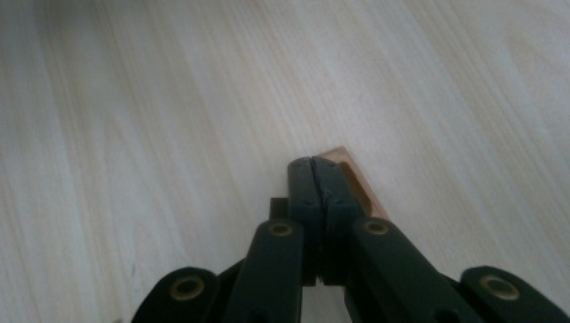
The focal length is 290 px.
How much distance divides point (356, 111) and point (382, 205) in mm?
41

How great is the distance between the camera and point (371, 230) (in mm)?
72

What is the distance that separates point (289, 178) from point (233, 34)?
85mm

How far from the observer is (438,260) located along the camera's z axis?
11.3 centimetres

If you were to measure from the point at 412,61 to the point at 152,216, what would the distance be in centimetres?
13.2

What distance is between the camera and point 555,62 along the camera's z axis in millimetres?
122

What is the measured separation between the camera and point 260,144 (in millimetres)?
127

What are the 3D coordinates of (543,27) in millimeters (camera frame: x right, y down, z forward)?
(112, -58, 126)

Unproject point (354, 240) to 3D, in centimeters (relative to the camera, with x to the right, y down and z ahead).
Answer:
(1.7, 1.9, 7.0)

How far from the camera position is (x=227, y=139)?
12.9 cm

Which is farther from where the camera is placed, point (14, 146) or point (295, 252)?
point (14, 146)

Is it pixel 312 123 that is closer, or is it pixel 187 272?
pixel 187 272

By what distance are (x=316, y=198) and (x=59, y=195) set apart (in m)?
0.121

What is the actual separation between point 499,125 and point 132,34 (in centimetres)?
17.2

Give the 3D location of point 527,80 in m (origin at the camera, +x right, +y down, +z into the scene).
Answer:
(0.103, -0.035, 0.122)

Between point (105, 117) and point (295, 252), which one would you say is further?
point (105, 117)

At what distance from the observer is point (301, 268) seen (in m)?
0.060

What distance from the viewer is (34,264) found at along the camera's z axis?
125 millimetres

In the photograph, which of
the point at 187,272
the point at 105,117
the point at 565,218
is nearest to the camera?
the point at 187,272

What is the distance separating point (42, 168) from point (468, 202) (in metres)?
0.186

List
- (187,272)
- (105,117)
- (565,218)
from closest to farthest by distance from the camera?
(187,272) → (565,218) → (105,117)

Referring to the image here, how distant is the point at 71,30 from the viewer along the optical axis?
0.478 feet

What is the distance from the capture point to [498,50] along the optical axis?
0.412 feet
